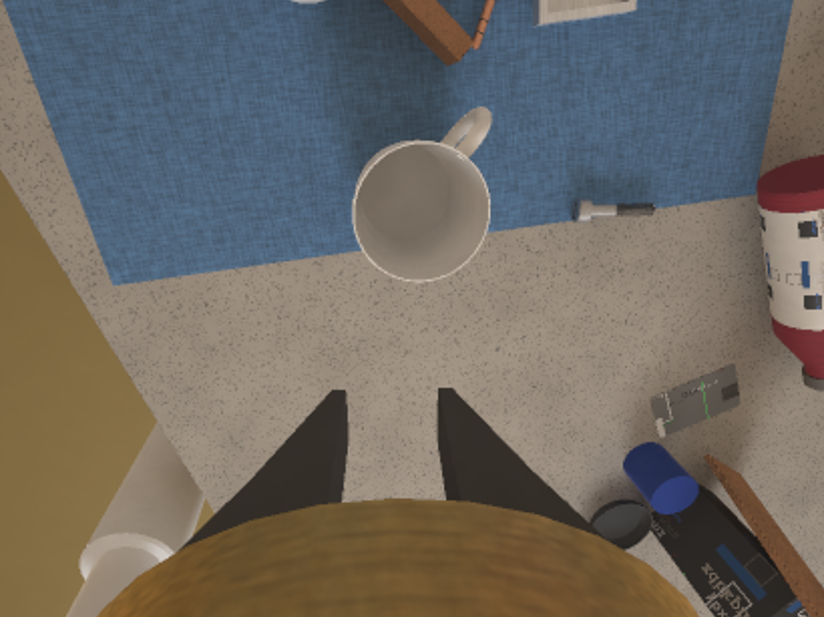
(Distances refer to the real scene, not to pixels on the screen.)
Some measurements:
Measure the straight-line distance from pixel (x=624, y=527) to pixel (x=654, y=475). roughly 112 millimetres
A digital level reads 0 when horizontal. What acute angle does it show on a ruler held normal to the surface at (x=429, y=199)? roughly 90°
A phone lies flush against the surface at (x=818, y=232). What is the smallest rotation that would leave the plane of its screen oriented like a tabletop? roughly 37°
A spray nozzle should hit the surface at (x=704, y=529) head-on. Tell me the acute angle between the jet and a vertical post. roughly 90°
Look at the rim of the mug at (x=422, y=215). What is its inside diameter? roughly 81 millimetres
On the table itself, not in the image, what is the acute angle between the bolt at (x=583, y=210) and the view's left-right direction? roughly 1°
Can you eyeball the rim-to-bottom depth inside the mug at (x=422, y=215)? roughly 81 millimetres
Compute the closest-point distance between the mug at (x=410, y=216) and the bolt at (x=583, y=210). roughly 94 millimetres
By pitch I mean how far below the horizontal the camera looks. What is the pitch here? roughly 66°
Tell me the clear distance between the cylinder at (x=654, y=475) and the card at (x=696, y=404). roughly 7 millimetres
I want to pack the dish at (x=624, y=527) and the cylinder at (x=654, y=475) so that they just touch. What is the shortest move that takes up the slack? roughly 22 millimetres
